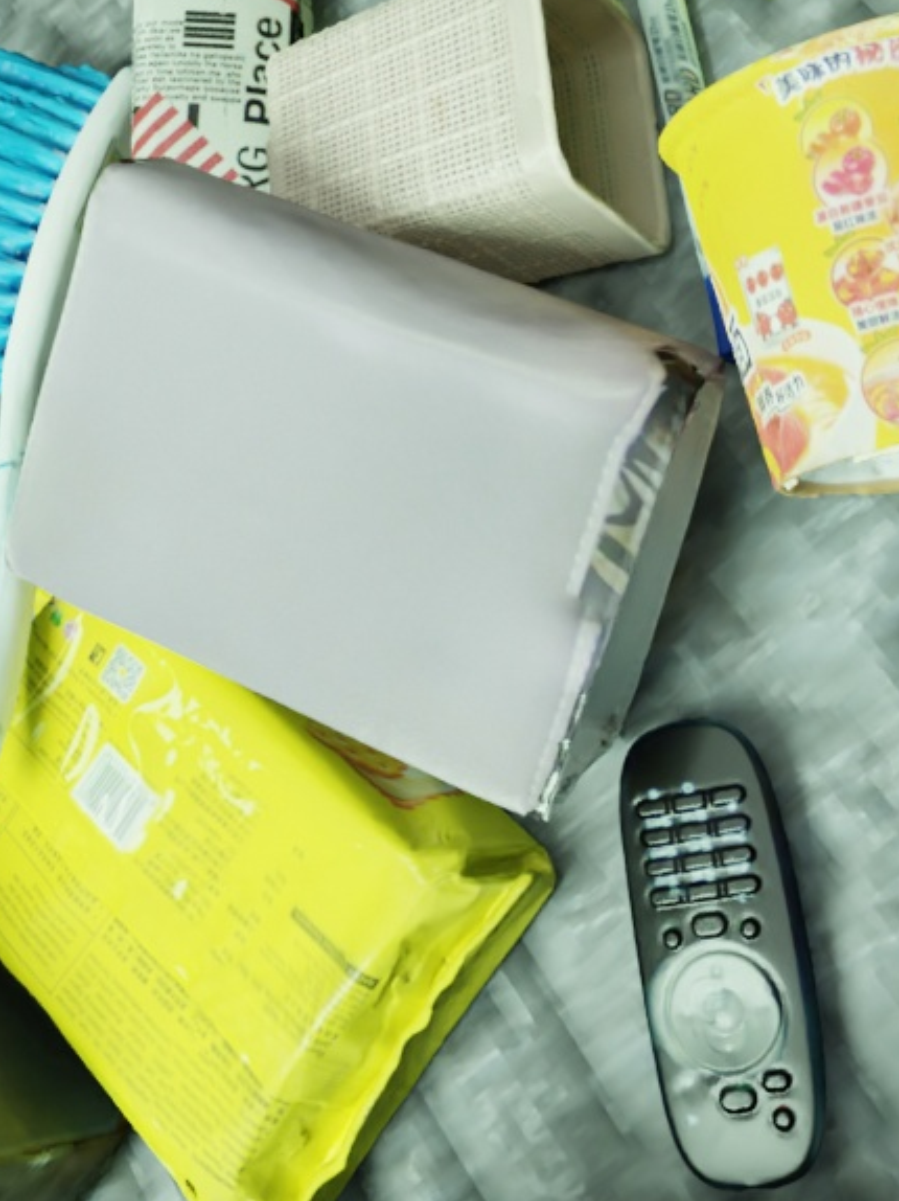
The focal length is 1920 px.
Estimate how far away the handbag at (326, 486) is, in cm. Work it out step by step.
Edges: (39, 377), (663, 600)
Real size ≈ 20.6 cm
Apparent size = √((663 − 39)² + (600 − 377)²) = 663 px
Depth = focal length × real size / apparent size = 1920 × 20.6 / 663 = 59.7 cm
